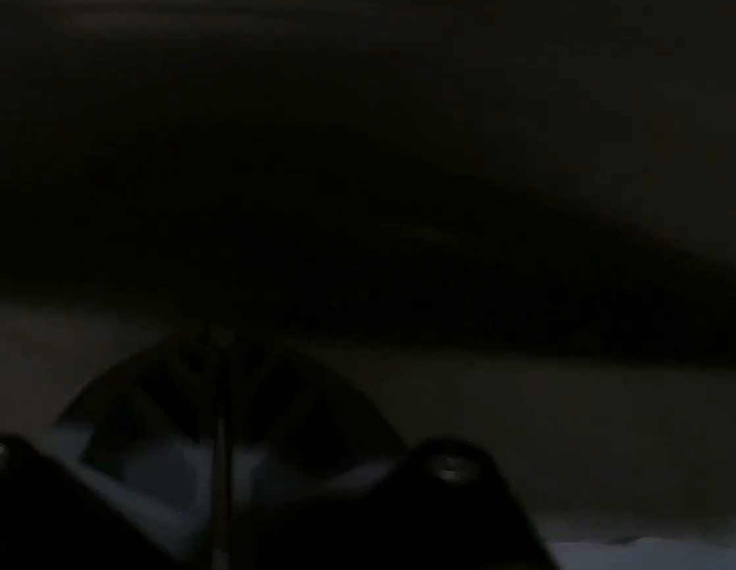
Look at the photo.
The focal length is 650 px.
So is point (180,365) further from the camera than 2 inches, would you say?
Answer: yes
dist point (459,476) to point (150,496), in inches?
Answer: roughly 1.5 inches
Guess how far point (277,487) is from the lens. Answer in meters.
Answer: roughly 0.083 meters
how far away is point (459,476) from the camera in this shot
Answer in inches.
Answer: roughly 3.3 inches
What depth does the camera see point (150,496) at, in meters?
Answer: roughly 0.080 meters
